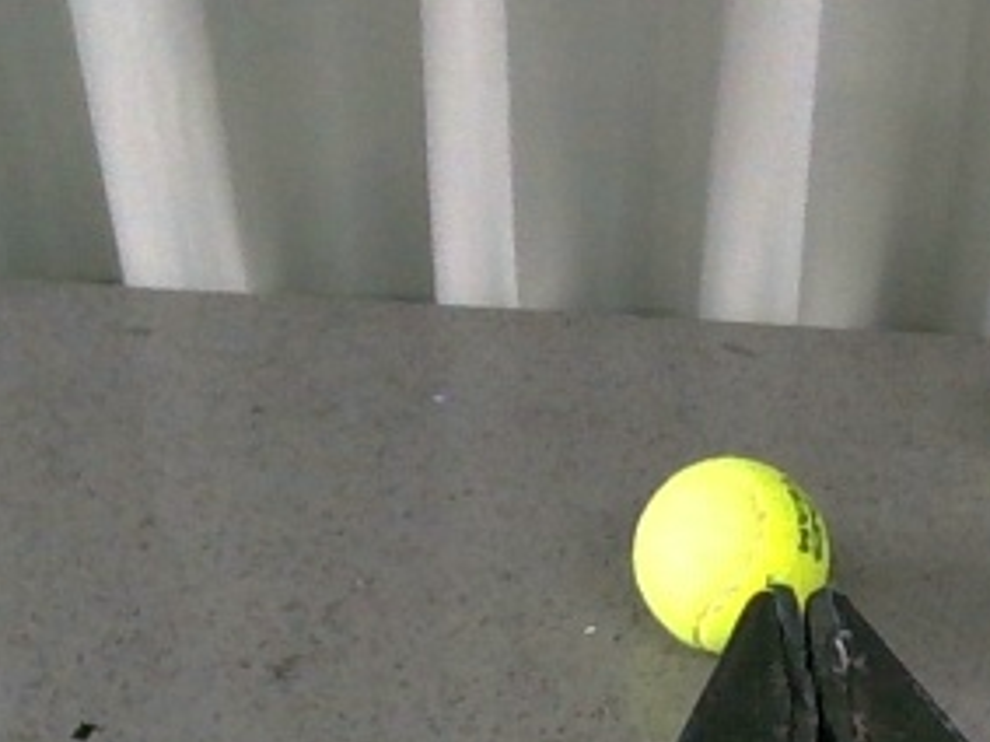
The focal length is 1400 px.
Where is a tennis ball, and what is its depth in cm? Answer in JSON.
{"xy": [725, 533], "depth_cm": 46.0}
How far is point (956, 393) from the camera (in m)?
0.651
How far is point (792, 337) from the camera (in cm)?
68.3
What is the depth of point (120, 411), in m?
0.599
